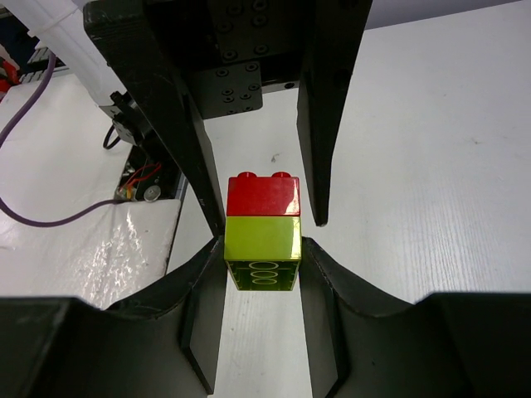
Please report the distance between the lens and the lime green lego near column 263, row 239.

0.134 m

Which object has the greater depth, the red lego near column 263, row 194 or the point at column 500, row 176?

The point at column 500, row 176

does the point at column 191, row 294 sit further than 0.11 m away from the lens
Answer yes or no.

No

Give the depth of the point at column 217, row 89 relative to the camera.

0.169 m

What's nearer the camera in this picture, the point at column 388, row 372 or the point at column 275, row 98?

The point at column 388, row 372

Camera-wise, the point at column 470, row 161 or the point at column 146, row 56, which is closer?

The point at column 146, row 56

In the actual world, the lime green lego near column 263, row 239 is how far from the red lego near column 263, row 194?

0.020 m

